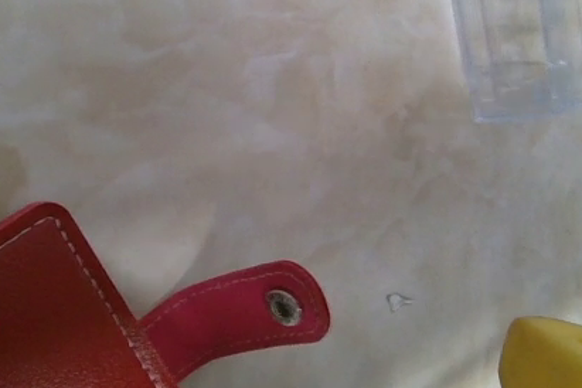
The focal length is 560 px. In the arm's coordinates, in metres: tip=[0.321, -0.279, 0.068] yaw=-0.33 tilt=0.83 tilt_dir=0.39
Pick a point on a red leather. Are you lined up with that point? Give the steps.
Red leather: pixel (220, 317)
Where the gripper would land if it went straight down: (113, 297)
Gap right in the image ~ 0.028 m
Gap up in the image ~ -0.007 m
Image right, in the arm's axes = (cos(yaw), sin(yaw)) = (cos(-0.33), sin(-0.33)) = (0.946, -0.324)
Image up, in the arm's axes = (-sin(yaw), cos(yaw)) = (0.324, 0.946)
Move = gap right * image right + gap up * image up = 0.028 * (0.946, -0.324) + (-0.007) * (0.324, 0.946) = (0.024, -0.016) m
Goal = tip + move = (0.321, -0.279) + (0.024, -0.016) = (0.345, -0.295) m
Length of the move = sqrt(0.024**2 + (-0.016)**2) = 0.029 m
Lined up (within 0.02 m)? 0.029 >= 0.02, so no
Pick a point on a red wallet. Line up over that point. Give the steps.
Red wallet: pixel (65, 381)
Where the gripper would land if it went straight down: (113, 297)
Gap right in the image ~ -0.010 m
Gap up in the image ~ -0.016 m
Image right, in the arm's axes = (cos(yaw), sin(yaw)) = (cos(-0.33), sin(-0.33)) = (0.946, -0.324)
Image up, in the arm's axes = (-sin(yaw), cos(yaw)) = (0.324, 0.946)
Move = gap right * image right + gap up * image up = -0.010 * (0.946, -0.324) + (-0.016) * (0.324, 0.946) = (-0.015, -0.012) m
Goal = tip + move = (0.321, -0.279) + (-0.015, -0.012) = (0.306, -0.291) m
Length of the move = sqrt((-0.015)**2 + (-0.012)**2) = 0.019 m
Lined up to begin with (within 0.02 m)? 0.019 < 0.02, so yes
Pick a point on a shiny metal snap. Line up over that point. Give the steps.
Shiny metal snap: pixel (285, 309)
Where the gripper would land if it went straight down: (113, 297)
Gap right in the image ~ 0.035 m
Gap up in the image ~ -0.003 m
Image right, in the arm's axes = (cos(yaw), sin(yaw)) = (cos(-0.33), sin(-0.33)) = (0.946, -0.324)
Image up, in the arm's axes = (-sin(yaw), cos(yaw)) = (0.324, 0.946)
Move = gap right * image right + gap up * image up = 0.035 * (0.946, -0.324) + (-0.003) * (0.324, 0.946) = (0.032, -0.014) m
Goal = tip + move = (0.321, -0.279) + (0.032, -0.014) = (0.353, -0.293) m
Length of the move = sqrt(0.032**2 + (-0.014)**2) = 0.035 m
Lined up to begin with (within 0.02 m)? 0.035 >= 0.02, so no
